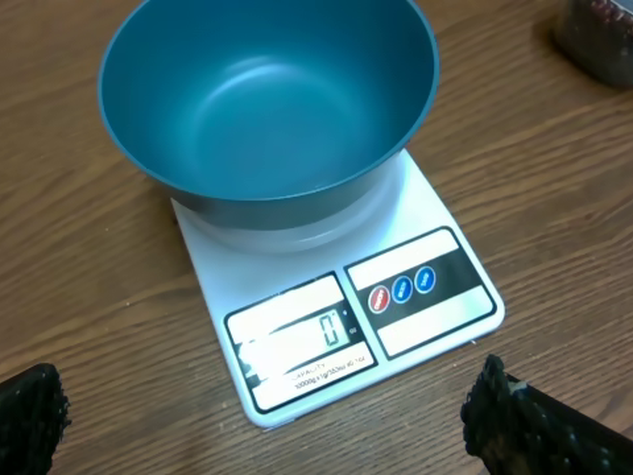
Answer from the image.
(1) For the next grasp on the white scale at 347,296, shift left or shift right?
Solution: right
(2) how far forward along the tool axis is the white scale at 347,296 relative to the finger tips
No need to be exact.
Solution: ~13 centimetres
